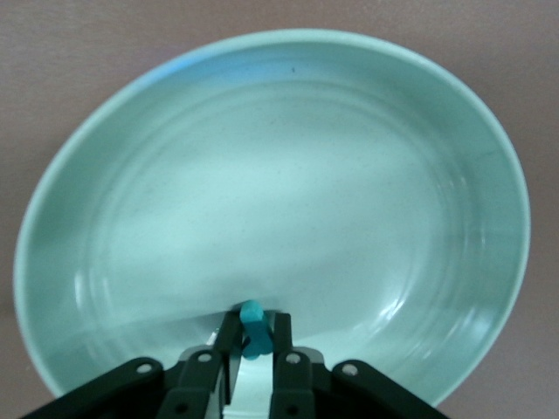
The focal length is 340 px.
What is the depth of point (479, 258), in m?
0.153
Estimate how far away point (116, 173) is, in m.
0.118
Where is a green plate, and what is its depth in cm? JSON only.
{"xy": [279, 175], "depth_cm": 13.5}
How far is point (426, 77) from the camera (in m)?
0.111
